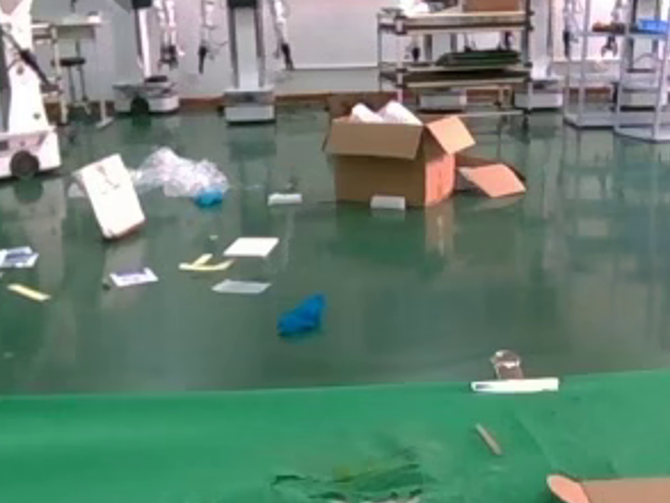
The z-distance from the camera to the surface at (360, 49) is 5.92 m.
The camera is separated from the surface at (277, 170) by 4.73 m.
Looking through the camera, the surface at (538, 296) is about 2.99 m away.
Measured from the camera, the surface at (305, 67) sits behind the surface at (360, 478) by 5.32 m.
